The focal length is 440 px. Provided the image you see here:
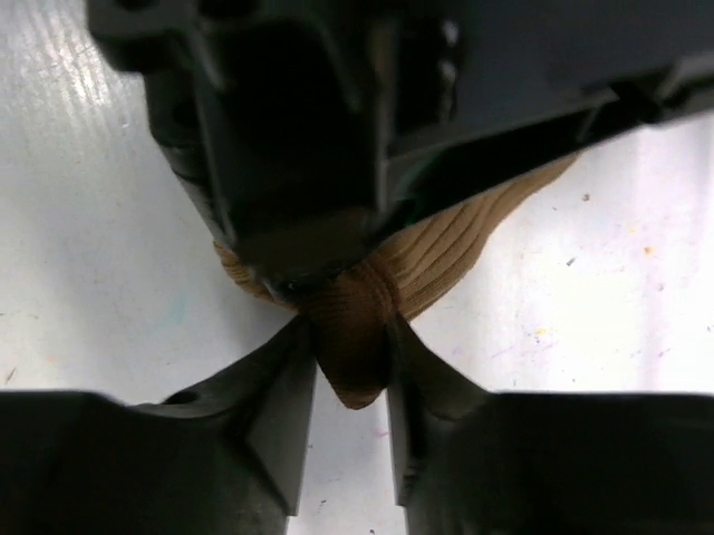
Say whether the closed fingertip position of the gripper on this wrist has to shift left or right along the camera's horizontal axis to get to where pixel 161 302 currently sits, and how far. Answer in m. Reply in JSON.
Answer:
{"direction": "left", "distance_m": 0.059}

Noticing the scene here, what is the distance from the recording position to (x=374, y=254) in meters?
0.136

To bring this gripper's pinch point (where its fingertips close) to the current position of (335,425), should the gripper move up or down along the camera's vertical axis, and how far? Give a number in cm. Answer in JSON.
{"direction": "down", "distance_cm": 4.3}

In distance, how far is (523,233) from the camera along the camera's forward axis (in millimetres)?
165

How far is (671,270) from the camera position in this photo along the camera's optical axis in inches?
7.57

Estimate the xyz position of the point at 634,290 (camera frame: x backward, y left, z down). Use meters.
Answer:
(-0.190, -0.117, 0.011)

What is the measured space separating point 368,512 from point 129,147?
6.62 inches

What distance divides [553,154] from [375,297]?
2.75 inches

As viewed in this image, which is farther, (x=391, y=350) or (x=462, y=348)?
(x=462, y=348)

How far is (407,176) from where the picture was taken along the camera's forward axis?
91 mm

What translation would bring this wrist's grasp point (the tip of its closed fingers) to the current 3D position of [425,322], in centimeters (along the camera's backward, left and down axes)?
(-1.7, -2.8, 0.3)

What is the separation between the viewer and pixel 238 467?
6.1 centimetres

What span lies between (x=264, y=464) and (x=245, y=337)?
78 mm

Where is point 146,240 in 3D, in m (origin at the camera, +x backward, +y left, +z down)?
(-0.130, 0.065, -0.007)

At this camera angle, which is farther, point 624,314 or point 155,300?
point 624,314

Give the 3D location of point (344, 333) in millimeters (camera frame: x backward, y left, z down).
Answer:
(-131, 7, 20)

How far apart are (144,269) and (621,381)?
210 millimetres

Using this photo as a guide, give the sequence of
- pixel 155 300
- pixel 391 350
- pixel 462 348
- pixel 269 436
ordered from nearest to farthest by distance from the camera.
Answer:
pixel 269 436, pixel 391 350, pixel 155 300, pixel 462 348

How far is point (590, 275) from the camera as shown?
181 millimetres

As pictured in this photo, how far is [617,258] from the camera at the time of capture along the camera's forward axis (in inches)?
7.16

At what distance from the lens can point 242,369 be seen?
0.092 m

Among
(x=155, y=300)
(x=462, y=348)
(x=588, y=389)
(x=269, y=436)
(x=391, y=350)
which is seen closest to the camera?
(x=269, y=436)

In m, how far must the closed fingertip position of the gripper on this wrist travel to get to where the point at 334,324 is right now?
0.019

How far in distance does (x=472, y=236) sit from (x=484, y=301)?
34mm

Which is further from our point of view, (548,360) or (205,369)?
(548,360)

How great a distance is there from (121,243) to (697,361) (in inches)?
10.23

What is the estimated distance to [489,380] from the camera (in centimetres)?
18.3
